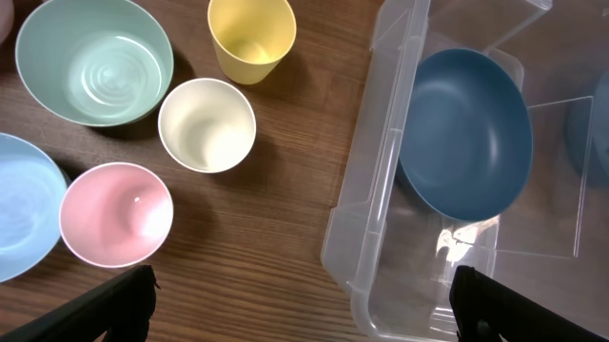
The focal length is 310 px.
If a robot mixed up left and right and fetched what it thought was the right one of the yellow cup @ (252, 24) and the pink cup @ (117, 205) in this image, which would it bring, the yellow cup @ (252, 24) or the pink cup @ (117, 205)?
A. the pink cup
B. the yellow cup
A. the pink cup
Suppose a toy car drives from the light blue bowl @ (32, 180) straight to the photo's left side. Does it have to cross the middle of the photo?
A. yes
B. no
B. no
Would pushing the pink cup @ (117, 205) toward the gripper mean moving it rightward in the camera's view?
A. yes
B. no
A. yes
